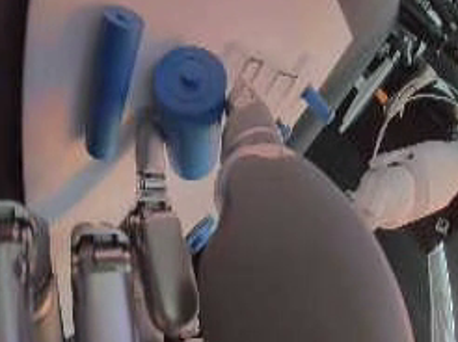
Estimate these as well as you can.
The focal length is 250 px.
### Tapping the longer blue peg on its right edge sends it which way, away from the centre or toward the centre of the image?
away from the centre

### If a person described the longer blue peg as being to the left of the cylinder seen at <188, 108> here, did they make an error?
no

